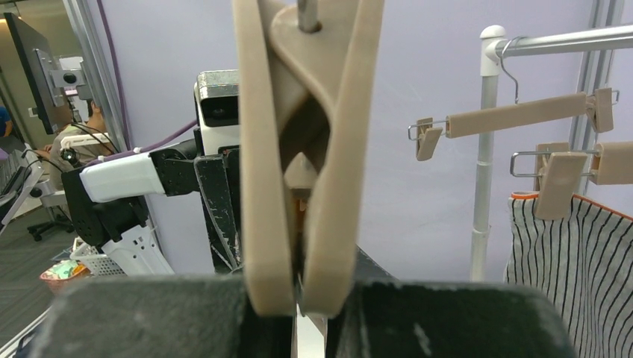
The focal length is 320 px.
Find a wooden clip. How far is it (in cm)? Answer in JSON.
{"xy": [429, 133], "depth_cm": 45.0}
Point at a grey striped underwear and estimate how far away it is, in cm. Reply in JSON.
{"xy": [570, 261], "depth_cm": 26.0}
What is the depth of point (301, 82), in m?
0.059
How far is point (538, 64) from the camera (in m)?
0.629
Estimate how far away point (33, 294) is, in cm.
229.4
